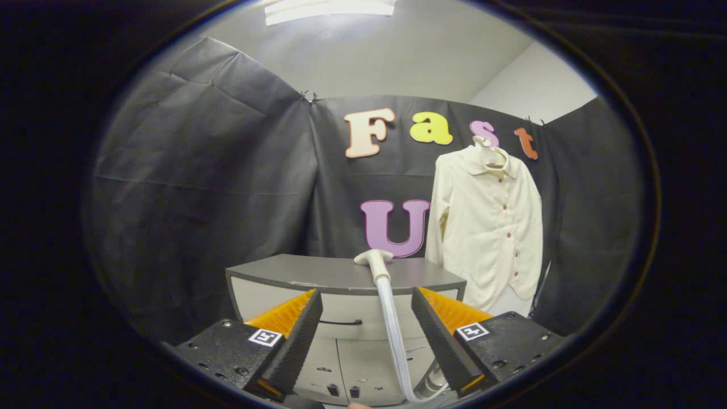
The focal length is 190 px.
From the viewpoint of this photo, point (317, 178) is 80.0 centimeters away.
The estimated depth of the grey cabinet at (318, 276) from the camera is 38.8 centimeters.
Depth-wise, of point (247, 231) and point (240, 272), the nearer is point (240, 272).
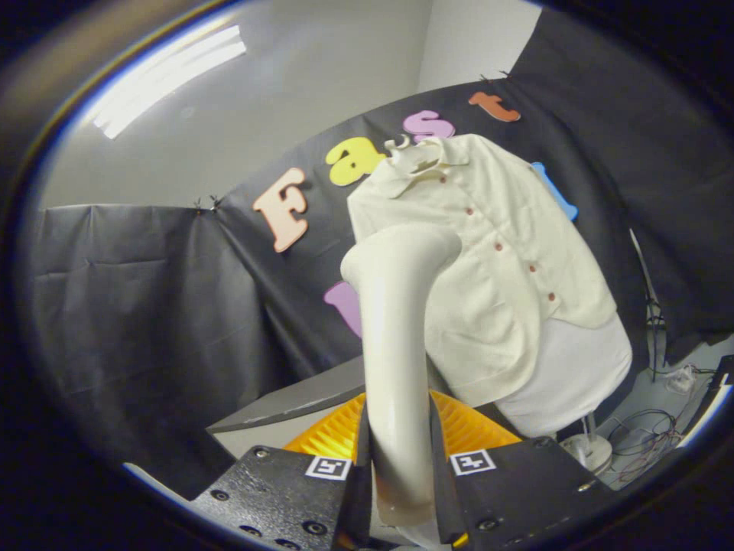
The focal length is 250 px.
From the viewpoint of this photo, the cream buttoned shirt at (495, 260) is 42.0 centimeters away.
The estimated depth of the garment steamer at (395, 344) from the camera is 12.4 centimeters.
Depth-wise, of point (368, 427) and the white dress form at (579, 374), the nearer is point (368, 427).
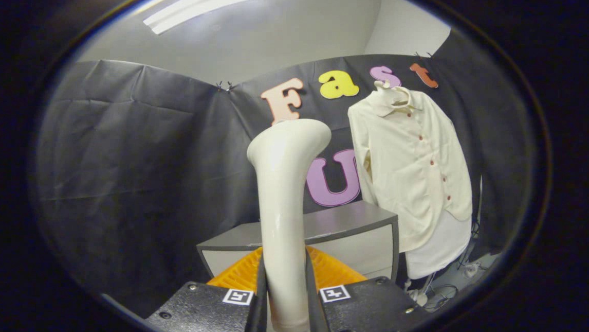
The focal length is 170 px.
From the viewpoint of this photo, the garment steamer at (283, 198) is 12.9 centimeters away.
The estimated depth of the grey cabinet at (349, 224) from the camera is 35.7 centimeters.
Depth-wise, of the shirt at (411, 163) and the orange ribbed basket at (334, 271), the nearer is the orange ribbed basket.
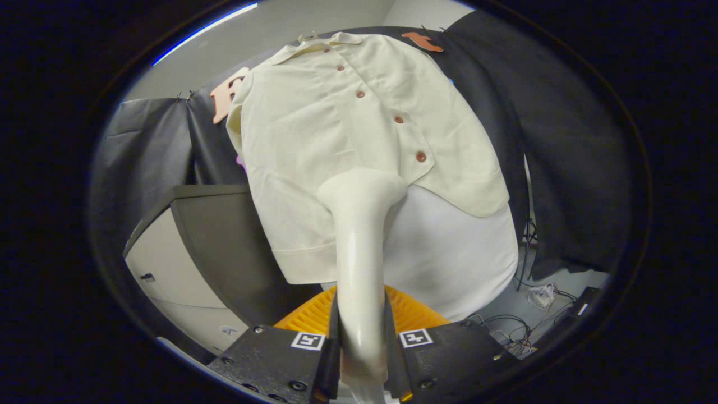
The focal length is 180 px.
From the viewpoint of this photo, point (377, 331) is 9.3 centimeters away.
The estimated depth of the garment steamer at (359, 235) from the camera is 13.5 centimeters.
